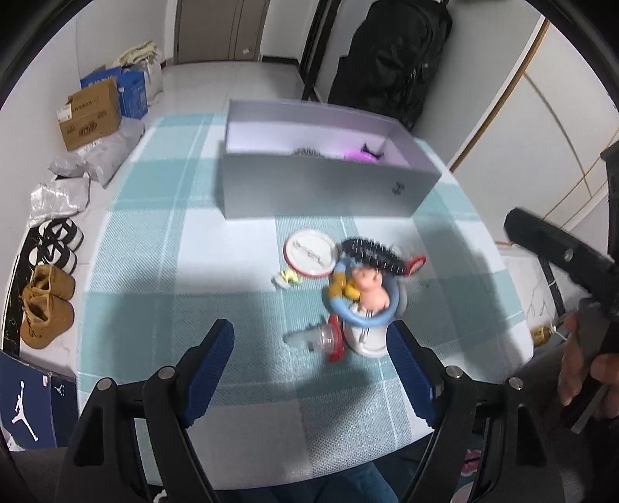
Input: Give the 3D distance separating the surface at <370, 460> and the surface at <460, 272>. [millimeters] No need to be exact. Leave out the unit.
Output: 192
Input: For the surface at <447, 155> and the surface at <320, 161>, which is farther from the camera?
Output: surface at <447, 155>
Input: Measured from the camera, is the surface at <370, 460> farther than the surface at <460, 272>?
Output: No
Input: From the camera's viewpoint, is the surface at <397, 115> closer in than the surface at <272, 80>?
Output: Yes
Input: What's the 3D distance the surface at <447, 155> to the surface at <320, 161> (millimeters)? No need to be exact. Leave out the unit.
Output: 415
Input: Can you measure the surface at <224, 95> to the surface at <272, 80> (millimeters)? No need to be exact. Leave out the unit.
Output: 487
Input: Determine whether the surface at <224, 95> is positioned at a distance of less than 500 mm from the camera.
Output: No
